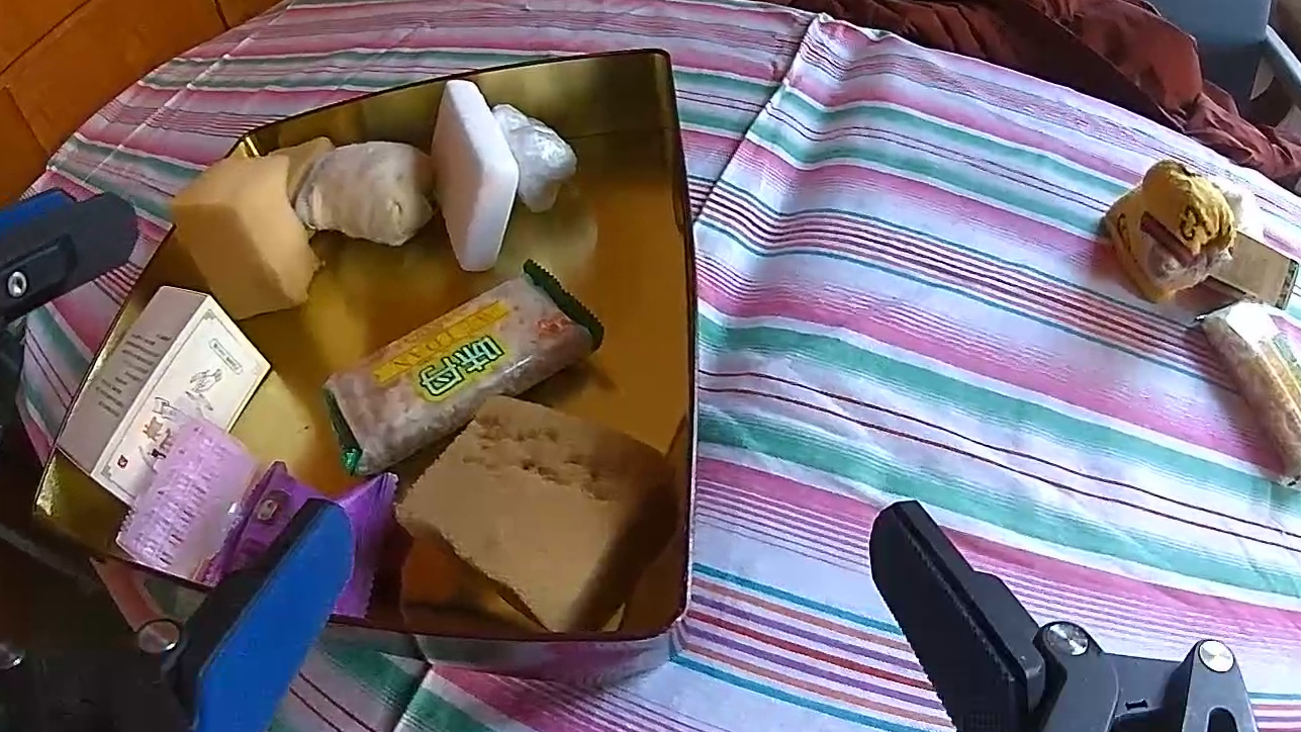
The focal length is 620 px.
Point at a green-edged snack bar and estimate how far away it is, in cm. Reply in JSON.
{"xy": [463, 382], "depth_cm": 21.6}
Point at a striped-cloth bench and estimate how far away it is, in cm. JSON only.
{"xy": [918, 423], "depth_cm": 20.7}
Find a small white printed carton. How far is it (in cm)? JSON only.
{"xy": [165, 392], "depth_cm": 20.8}
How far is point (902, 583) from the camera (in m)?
0.092
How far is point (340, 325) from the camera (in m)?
0.283
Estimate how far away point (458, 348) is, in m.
0.227
